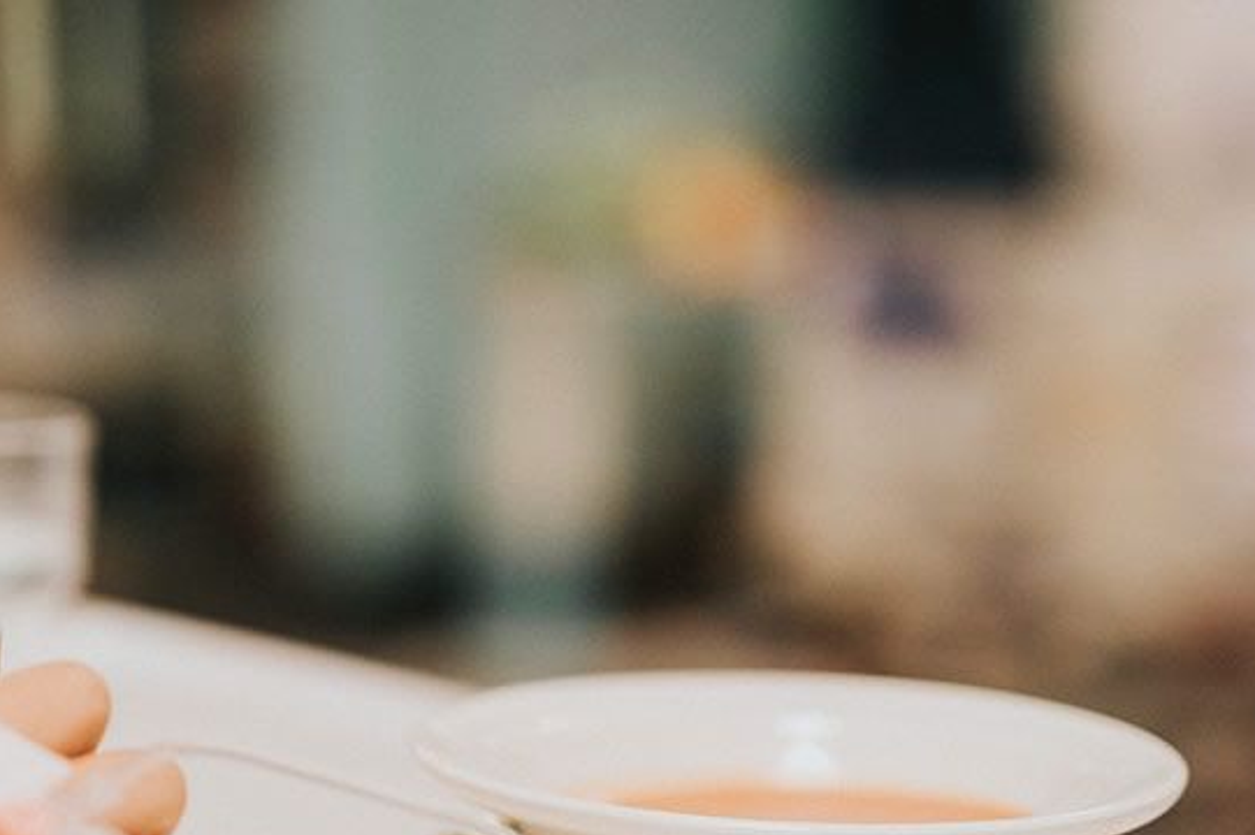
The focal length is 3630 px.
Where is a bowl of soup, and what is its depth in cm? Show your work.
Location: (799, 799)
Endpoints: (421, 761), (1172, 806)
Span in pixels = √((1172 − 421)² + (806 − 761)²) = 752 px
Physical span ≈ 17.0 cm
Distance from the camera = focal length × physical span / span in pixels = 3630 × 17.0 / 752 = 82.1 cm
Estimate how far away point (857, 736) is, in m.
0.874
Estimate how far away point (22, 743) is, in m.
0.694
